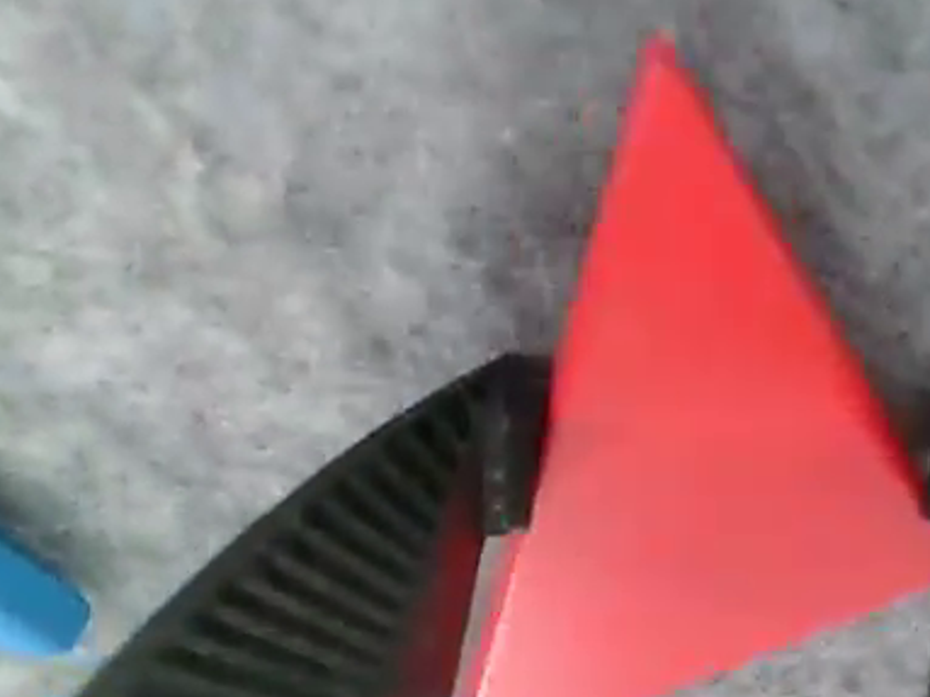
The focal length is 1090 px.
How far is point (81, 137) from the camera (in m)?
0.100
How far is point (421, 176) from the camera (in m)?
0.099
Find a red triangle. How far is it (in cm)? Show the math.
Location: (729, 508)
Opposite edges: (552, 402), (915, 502)
Size in pixels = sqrt((915 - 552)^2 + (502 - 402)^2) = 377 px
True size: about 3.8 cm
Distance = focal length * true size / size in pixels = 1090 * 3.8 / 377 = 11.0 cm
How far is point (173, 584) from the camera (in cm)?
13.1
